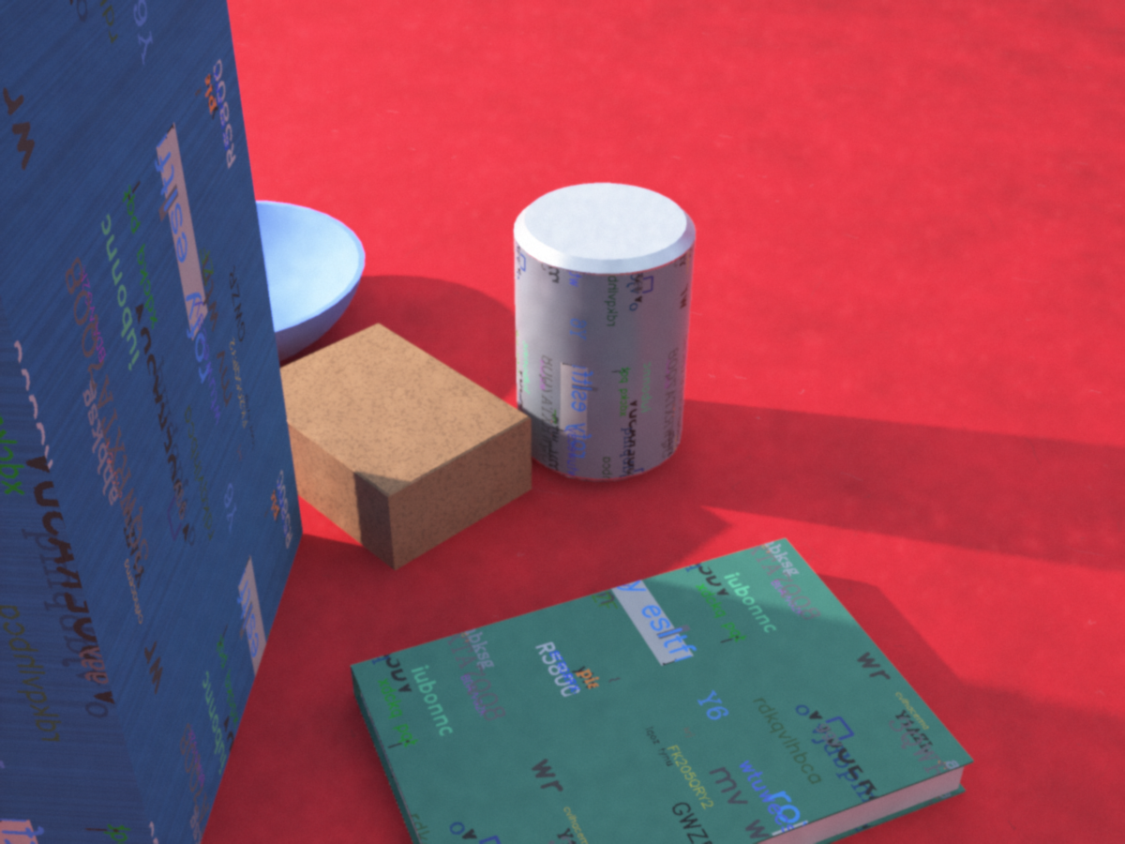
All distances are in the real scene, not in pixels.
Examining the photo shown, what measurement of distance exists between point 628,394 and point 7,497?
11.36 inches

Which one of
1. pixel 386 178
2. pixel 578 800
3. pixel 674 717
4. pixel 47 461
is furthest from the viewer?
pixel 386 178

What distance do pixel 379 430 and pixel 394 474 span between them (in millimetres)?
30

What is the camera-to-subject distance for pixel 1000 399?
2.084 feet

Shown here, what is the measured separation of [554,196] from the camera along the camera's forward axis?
1.841 feet

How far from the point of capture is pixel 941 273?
731 millimetres

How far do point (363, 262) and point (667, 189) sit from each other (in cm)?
23.2

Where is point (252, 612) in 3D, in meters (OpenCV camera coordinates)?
(-0.111, 0.069, 0.482)

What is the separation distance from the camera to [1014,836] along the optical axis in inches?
17.13

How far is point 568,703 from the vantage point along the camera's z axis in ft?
1.506

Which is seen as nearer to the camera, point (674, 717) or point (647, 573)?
point (674, 717)

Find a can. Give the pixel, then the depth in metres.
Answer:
(603,328), 0.532 metres

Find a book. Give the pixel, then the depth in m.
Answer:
[659,718], 0.454 m

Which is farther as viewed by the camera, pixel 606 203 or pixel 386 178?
pixel 386 178

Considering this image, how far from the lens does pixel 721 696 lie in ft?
1.516

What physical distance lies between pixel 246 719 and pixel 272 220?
1.044ft

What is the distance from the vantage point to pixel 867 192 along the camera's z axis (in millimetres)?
810

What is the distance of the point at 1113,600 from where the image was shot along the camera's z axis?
0.525 meters

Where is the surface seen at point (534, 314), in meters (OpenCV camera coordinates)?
(-0.011, -0.044, 0.544)
